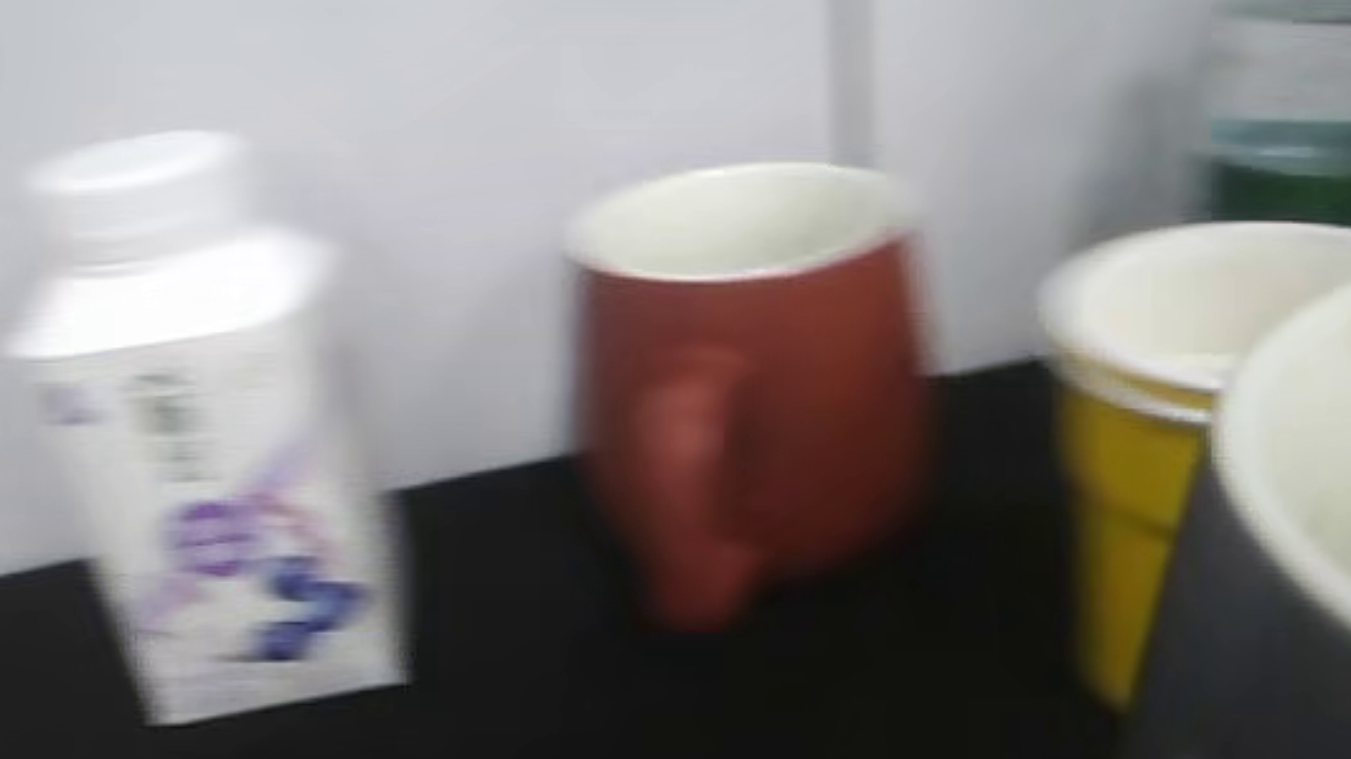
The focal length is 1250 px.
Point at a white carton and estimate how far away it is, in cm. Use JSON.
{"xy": [201, 442], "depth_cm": 25.1}
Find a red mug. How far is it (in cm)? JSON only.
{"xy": [750, 379], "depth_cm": 26.2}
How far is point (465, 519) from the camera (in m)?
0.342
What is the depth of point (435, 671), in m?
0.287
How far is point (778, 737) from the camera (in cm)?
25.5
